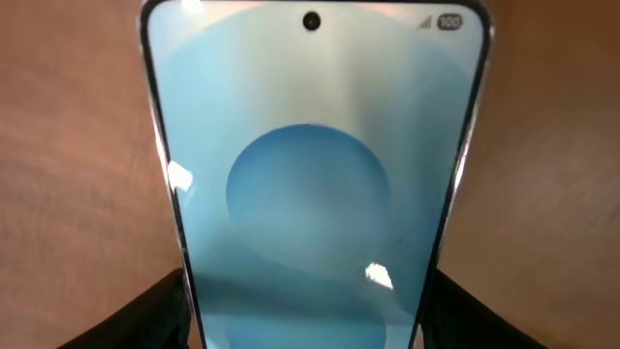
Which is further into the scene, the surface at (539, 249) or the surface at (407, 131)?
That's the surface at (539, 249).
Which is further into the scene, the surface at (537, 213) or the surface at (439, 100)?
That's the surface at (537, 213).
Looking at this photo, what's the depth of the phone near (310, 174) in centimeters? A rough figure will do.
Around 7 cm.
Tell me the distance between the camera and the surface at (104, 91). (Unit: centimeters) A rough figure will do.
About 8 cm.
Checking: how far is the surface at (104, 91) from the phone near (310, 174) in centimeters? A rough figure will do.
Best guess: 6 cm.
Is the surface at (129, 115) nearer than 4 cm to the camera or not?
no
